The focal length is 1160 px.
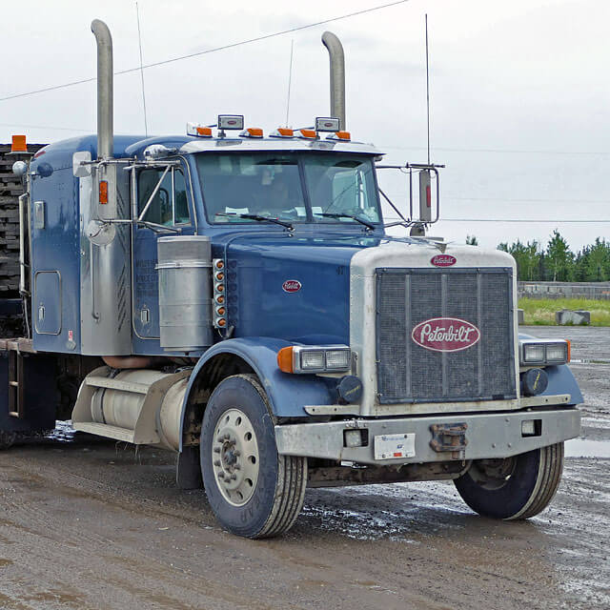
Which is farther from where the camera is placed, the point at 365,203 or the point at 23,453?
the point at 23,453

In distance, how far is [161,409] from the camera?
8836 mm

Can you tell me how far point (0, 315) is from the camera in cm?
1193

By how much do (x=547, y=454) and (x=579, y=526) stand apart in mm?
566

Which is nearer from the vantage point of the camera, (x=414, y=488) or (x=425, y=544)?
(x=425, y=544)

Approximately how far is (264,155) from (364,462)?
2.88 m

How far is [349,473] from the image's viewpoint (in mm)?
7820

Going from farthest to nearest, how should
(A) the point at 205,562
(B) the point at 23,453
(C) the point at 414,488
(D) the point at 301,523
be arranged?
(B) the point at 23,453
(C) the point at 414,488
(D) the point at 301,523
(A) the point at 205,562

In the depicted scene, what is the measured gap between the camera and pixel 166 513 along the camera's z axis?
8.55 m

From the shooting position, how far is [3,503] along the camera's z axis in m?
8.84

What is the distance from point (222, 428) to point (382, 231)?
7.93 ft

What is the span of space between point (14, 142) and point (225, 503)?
18.1 feet

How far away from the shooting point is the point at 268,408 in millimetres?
7406

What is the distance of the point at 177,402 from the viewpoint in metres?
8.63

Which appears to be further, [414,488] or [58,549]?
[414,488]

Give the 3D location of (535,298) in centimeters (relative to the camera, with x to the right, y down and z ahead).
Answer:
(1428, -38, 7175)

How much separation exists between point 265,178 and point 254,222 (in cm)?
43

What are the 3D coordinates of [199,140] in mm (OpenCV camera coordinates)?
(-814, -1271, 8938)

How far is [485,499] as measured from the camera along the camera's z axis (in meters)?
8.58

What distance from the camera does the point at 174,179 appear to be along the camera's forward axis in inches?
355

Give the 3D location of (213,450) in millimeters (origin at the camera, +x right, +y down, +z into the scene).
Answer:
(-621, 991, 7887)

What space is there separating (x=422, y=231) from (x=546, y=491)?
105 inches

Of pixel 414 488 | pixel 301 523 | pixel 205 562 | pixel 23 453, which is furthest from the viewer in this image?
pixel 23 453
